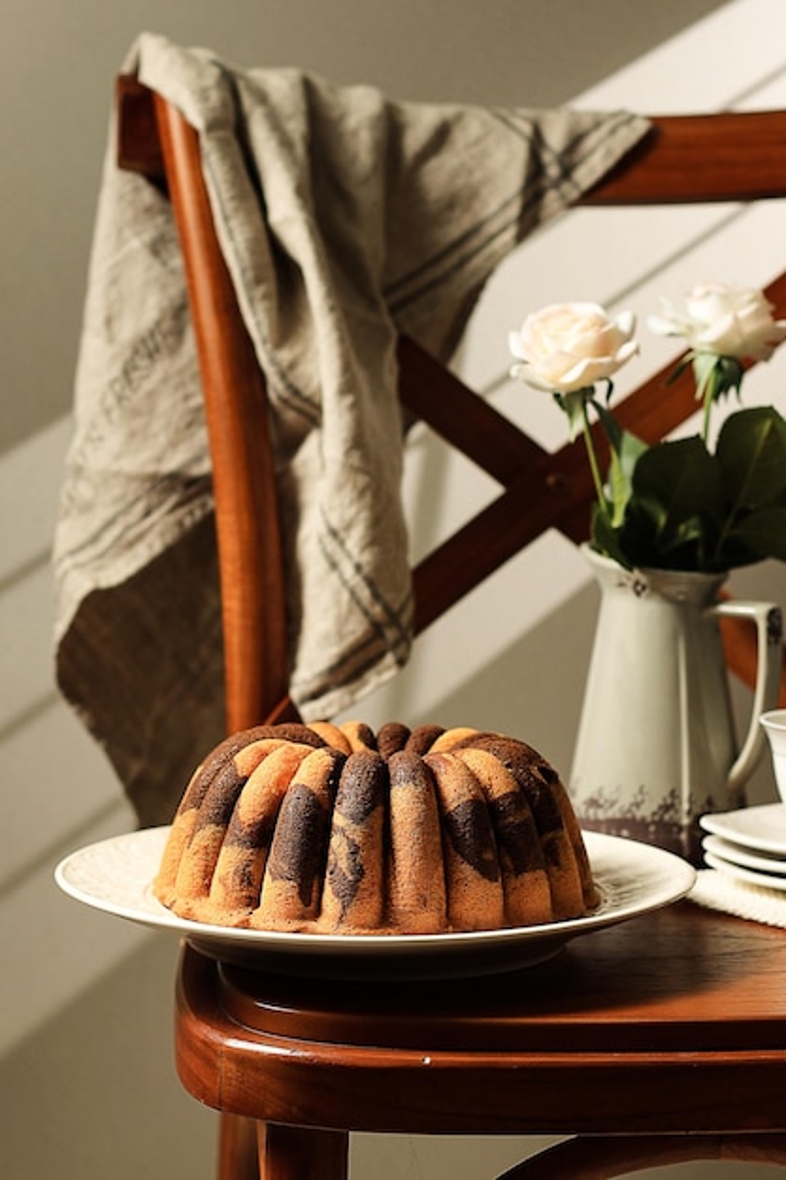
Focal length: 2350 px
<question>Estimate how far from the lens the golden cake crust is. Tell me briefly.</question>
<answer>Roughly 1.04 meters.</answer>
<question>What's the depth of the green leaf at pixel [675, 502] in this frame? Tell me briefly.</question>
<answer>I'd say 1.34 meters.</answer>
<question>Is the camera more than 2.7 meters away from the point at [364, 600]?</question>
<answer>No.</answer>
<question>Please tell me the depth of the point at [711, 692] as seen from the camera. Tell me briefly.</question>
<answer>The depth is 1.32 meters.</answer>
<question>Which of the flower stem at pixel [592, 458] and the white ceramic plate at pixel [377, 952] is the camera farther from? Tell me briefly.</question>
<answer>The flower stem is more distant.</answer>
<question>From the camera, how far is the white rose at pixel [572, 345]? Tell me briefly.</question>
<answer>1.32 meters, roughly.</answer>
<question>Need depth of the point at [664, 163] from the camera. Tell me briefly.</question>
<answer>The point at [664, 163] sits about 1.72 meters away.</answer>
